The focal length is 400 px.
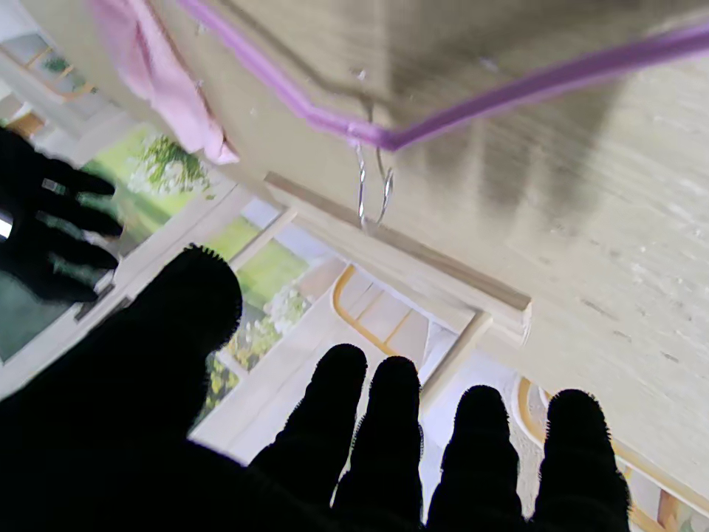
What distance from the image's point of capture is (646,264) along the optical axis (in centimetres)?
19.4

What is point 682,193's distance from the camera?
0.507ft

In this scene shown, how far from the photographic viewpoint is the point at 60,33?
513mm

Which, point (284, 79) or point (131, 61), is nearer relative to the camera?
point (284, 79)

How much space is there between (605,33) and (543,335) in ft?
0.78

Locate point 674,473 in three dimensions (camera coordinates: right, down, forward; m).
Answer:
(0.271, 0.177, 0.348)

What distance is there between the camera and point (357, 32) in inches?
7.69

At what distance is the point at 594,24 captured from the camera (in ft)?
0.43

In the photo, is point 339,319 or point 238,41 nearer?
point 238,41

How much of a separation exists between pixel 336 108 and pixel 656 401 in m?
0.29

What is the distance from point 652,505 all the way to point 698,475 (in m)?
0.14

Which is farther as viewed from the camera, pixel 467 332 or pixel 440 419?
pixel 440 419

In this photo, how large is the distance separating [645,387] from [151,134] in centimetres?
80.6

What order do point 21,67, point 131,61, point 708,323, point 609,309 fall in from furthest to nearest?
point 21,67 > point 131,61 > point 609,309 > point 708,323

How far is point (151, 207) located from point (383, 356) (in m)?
0.47

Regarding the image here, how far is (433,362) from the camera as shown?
563mm

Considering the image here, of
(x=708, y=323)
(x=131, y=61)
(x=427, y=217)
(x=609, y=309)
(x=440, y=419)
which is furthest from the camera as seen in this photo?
(x=440, y=419)

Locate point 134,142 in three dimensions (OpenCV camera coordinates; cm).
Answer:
(-40.7, -22.8, 72.9)

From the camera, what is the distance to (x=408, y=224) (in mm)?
314

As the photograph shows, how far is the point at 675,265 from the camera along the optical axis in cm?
18.3

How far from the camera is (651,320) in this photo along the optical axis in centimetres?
22.2

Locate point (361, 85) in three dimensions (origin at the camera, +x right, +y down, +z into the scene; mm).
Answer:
(4, -100, 223)

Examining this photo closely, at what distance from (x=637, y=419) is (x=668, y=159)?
0.845ft
